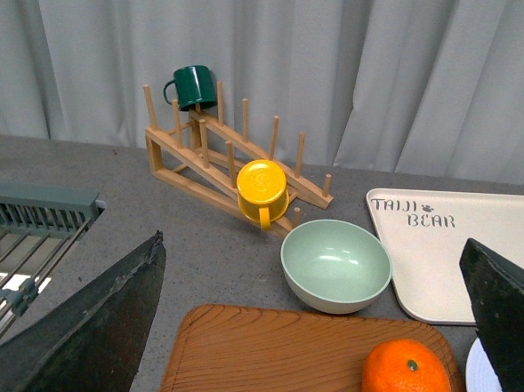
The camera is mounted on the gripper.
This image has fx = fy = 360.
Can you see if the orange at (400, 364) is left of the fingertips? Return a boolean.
False

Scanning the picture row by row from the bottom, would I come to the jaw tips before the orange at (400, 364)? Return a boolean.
False.

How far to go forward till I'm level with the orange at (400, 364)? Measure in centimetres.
Roughly 10.6 centimetres.

